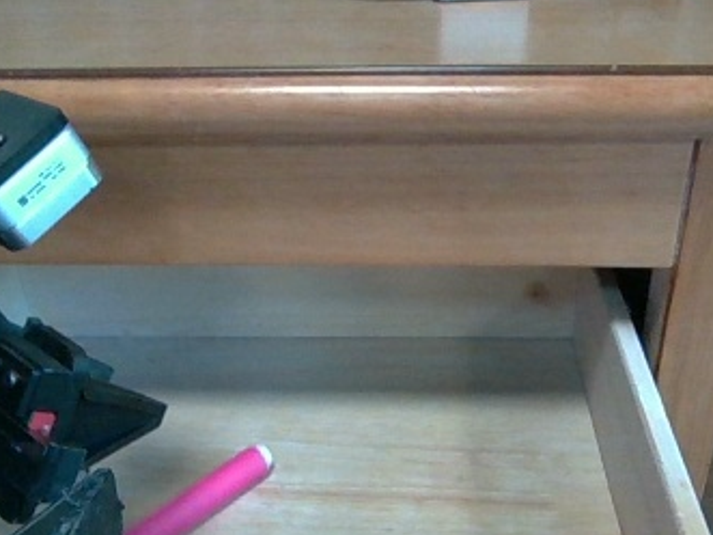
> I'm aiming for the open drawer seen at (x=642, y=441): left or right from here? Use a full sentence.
For alignment with the open drawer seen at (x=642, y=441), the direction of travel is right.
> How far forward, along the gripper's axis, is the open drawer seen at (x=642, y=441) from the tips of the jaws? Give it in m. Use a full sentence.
Looking down the gripper's axis, the fingertips are behind the open drawer seen at (x=642, y=441) by 0.204m.
